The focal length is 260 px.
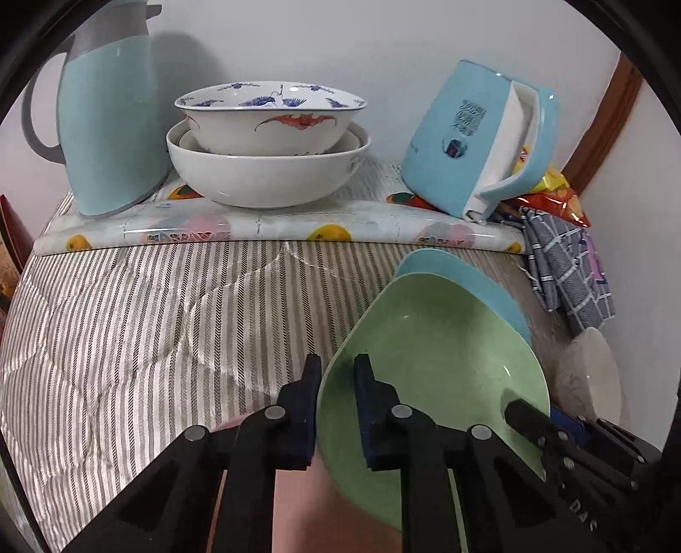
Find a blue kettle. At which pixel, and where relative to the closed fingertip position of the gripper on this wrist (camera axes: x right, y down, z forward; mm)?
(477, 136), offset (154, -207, 85)

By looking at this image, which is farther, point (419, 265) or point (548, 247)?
point (548, 247)

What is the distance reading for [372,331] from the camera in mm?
146

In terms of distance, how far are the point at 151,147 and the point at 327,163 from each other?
196mm

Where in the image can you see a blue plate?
(468, 281)

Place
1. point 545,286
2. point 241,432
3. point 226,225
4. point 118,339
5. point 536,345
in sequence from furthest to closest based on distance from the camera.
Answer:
point 545,286, point 536,345, point 226,225, point 118,339, point 241,432

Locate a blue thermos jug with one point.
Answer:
[111,119]

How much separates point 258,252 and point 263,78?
241mm

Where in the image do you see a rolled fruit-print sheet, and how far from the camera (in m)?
(277, 230), 0.208 m

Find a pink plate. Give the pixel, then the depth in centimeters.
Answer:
(307,502), 11.5 centimeters

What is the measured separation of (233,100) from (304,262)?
219mm

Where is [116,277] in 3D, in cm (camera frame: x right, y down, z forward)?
(-18.5, -1.5, 16.3)

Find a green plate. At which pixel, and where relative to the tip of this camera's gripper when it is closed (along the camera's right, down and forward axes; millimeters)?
[434, 362], offset (63, 8, 25)

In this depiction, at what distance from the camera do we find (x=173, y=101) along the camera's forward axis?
0.206 metres

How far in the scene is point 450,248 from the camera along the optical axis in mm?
269

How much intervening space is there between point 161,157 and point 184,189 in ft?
0.167

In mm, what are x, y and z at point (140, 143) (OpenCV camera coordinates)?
(-193, -150, 170)

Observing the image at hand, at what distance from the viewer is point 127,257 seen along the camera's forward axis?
176 mm

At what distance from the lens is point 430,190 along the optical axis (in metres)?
0.288

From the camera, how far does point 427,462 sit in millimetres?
55

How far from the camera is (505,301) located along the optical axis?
20.9 cm

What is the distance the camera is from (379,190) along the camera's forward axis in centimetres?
30.1

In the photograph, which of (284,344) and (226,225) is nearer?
(284,344)
